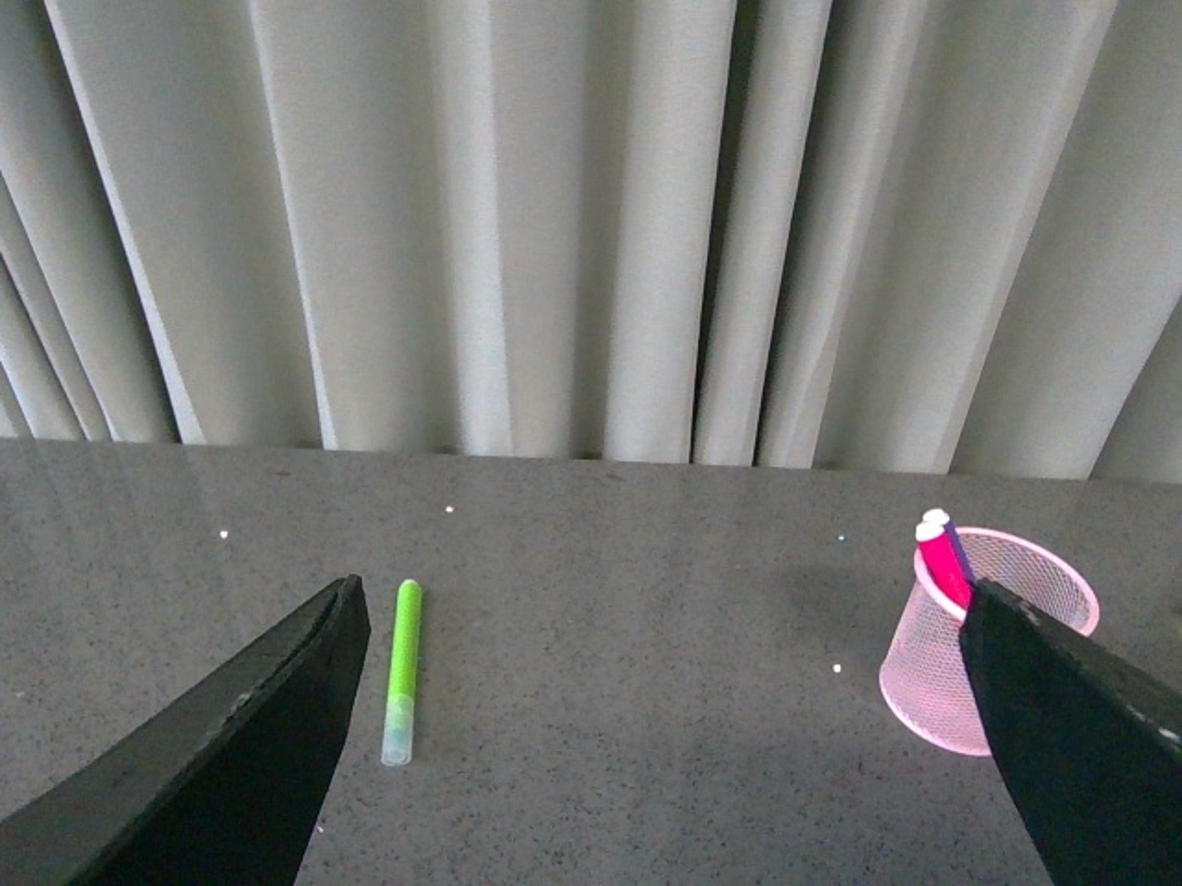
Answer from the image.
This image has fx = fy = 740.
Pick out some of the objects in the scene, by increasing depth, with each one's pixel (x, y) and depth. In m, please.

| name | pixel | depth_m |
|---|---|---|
| pink marker | [937, 550] | 0.401 |
| green marker | [403, 676] | 0.427 |

